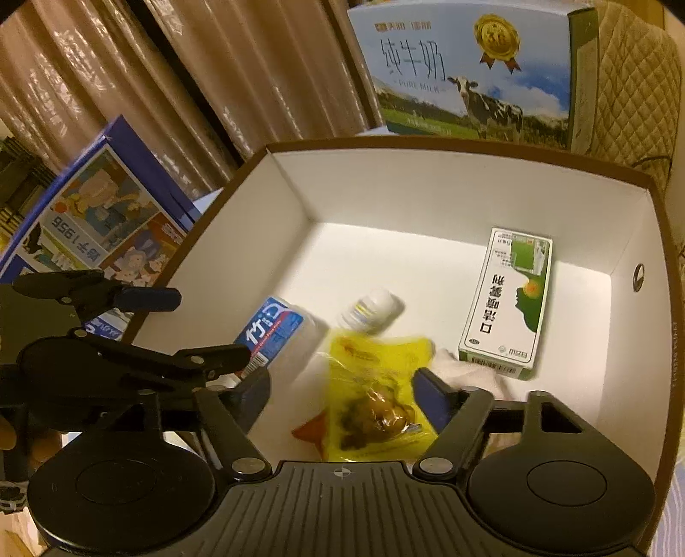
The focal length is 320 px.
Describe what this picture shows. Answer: A black gripper reaches into an open box holding several small packaged items, with a milk carton, a picture-covered box and curtains behind it.
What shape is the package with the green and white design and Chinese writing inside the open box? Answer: A rectangular box
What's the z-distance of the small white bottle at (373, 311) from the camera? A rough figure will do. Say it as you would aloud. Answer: twenty-six centimetres
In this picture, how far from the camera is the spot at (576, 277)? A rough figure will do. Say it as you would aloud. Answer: twenty-three centimetres
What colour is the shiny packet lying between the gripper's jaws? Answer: The packet is yellow.
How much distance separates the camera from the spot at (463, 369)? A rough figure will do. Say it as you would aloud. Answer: twenty centimetres
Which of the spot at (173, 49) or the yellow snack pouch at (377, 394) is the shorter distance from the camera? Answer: the yellow snack pouch at (377, 394)
